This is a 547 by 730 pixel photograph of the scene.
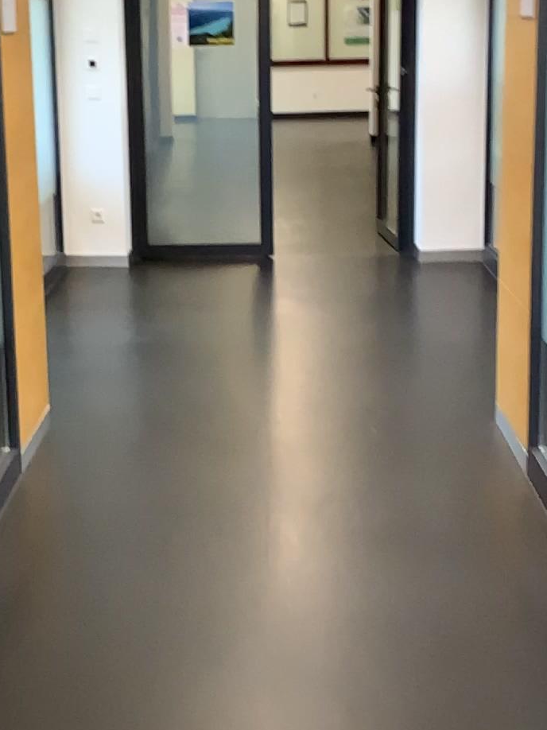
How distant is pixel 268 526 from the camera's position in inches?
163

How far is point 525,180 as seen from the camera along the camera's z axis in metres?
4.35

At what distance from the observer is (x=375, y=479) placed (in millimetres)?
4522

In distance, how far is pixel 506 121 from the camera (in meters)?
4.62

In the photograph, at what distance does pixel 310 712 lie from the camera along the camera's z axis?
3078 mm

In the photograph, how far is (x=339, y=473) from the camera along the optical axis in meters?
4.58

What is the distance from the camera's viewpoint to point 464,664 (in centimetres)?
330

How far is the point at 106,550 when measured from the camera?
13.0 feet

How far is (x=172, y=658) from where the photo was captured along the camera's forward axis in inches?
131
